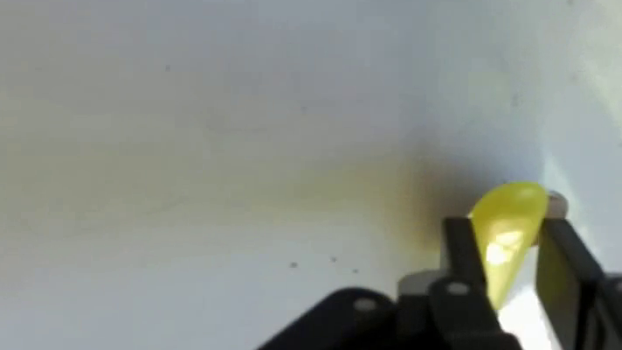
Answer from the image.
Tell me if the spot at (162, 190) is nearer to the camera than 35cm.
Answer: Yes.
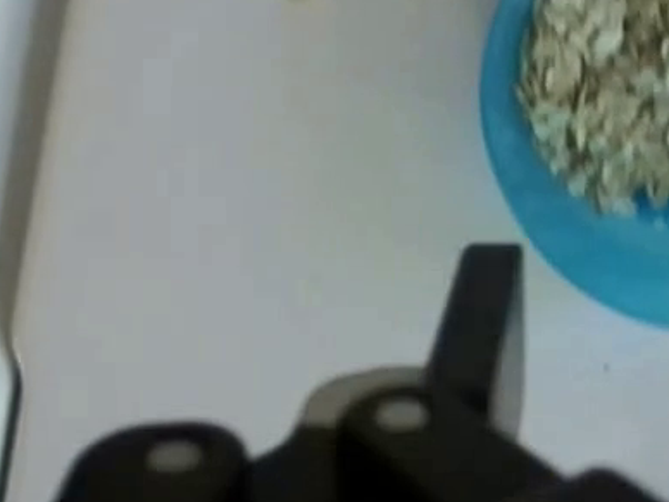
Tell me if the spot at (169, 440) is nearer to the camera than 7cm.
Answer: No.
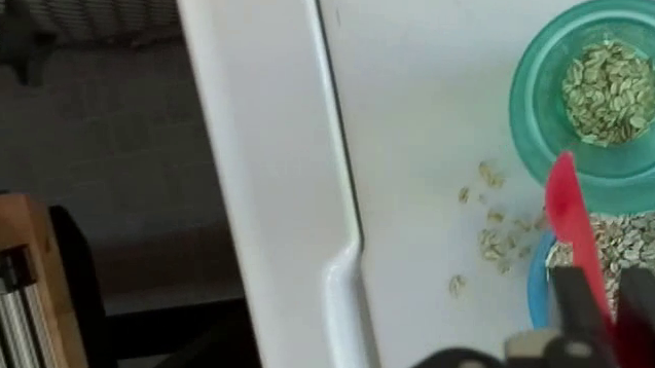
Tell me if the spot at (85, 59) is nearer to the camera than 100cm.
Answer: No.
